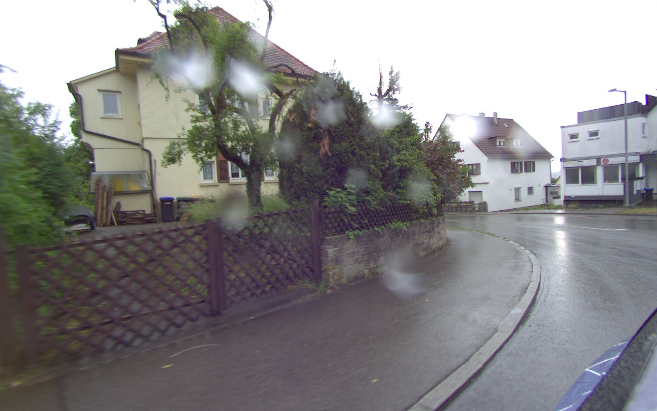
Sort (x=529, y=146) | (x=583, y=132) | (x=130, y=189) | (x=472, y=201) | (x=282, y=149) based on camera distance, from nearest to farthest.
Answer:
(x=282, y=149)
(x=130, y=189)
(x=583, y=132)
(x=472, y=201)
(x=529, y=146)

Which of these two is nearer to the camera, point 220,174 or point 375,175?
point 375,175

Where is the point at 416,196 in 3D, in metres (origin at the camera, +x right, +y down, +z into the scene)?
(2.33, -0.12, 8.52)

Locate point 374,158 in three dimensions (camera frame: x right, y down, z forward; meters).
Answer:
(1.17, -0.95, 7.84)

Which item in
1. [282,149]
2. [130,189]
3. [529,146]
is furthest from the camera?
[529,146]

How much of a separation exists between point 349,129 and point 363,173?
970 mm

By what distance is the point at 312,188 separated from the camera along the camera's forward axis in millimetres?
6814

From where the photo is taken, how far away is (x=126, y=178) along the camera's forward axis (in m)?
15.3

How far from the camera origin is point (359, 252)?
6.72m

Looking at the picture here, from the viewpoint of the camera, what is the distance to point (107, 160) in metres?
15.5

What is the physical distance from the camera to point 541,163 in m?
42.8

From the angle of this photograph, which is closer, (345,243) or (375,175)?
(345,243)

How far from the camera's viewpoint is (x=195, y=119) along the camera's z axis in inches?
341

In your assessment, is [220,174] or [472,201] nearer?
[220,174]

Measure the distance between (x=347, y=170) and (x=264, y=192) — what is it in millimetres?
4040

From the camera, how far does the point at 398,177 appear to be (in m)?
8.67

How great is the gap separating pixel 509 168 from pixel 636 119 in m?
13.6

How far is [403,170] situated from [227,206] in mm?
5707

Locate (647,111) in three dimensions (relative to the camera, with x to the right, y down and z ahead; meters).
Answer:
(25.14, -6.74, 26.36)

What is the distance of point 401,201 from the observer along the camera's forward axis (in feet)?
28.7

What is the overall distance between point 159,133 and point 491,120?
41878mm

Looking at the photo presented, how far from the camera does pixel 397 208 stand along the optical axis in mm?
8397

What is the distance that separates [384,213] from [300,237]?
133 inches
